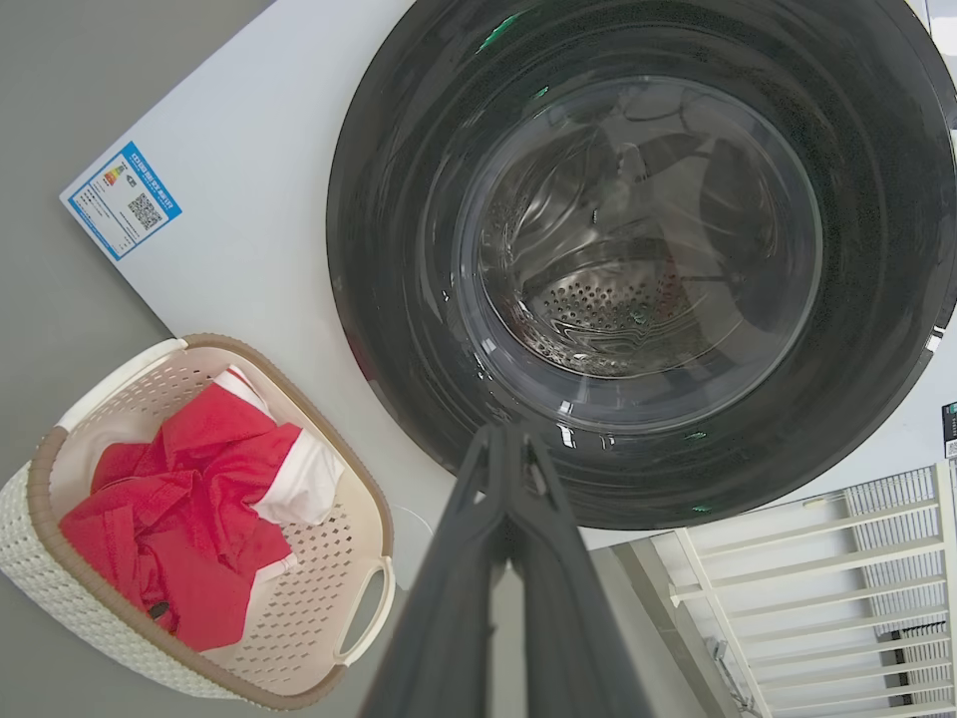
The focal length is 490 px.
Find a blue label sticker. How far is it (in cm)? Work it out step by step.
Location: (124, 202)
Edge pixels: (99, 170), (149, 235)
Size in pixels = √((149 - 99)² + (235 - 170)²) = 82 px
Real size ≈ 6.3 cm
Depth = focal length · real size / size in pixels = 490 · 6.3 / 82 = 37.6 cm
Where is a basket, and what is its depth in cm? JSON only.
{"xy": [287, 661], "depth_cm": 36.3}
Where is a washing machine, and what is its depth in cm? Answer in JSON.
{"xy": [700, 232], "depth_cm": 38.1}
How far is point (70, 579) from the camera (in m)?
0.238
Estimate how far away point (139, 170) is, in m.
0.378
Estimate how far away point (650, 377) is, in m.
0.441
